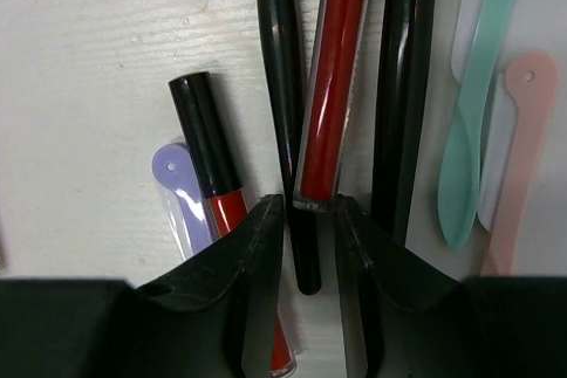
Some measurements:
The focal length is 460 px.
Operator: Is it accurate to tell a viewer of this photo that the black brush handle at (411, 39) sits on the left side of the purple stick at (175, 185)?
Robot: no
Operator: Someone meant to say 'the right one' of the purple stick at (175, 185) and the red gloss tube at (329, 86), as the camera sees them, but said 'the left one' by mistake. Which did they intend, the purple stick at (175, 185) or the red gloss tube at (329, 86)?
Robot: the red gloss tube
Operator: If your eyes travel down the frame, which of the thin black liner at (279, 62) or the purple stick at (175, 185) is the final one they meet?
Robot: the purple stick
Operator: Tracing a straight line with your finger from the pink stick at (519, 144) toward the shorter red-black tube at (209, 150), do you move right or left?
Robot: left
Operator: To crop this photo so the black brush handle at (411, 39) stays in but the thin black liner at (279, 62) is cut off, which side should I trim from, left or right?
Robot: left
Operator: In a left-to-right mirrored copy of this picture, which half holds the mint stick at (478, 62): right or left?
Robot: left
